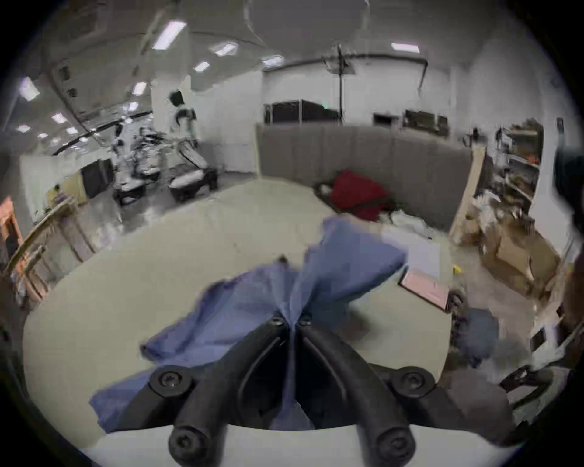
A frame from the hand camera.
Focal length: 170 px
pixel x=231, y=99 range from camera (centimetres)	208.2
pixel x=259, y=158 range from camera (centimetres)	101.0
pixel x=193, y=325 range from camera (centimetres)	27.0
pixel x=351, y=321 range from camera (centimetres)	29.6
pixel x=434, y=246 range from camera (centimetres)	44.7
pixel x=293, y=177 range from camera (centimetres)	89.6
